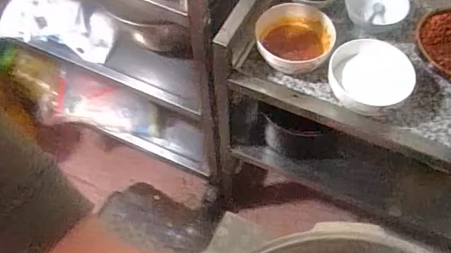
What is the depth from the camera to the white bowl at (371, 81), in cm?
84.7
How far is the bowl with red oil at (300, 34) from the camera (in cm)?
88.1
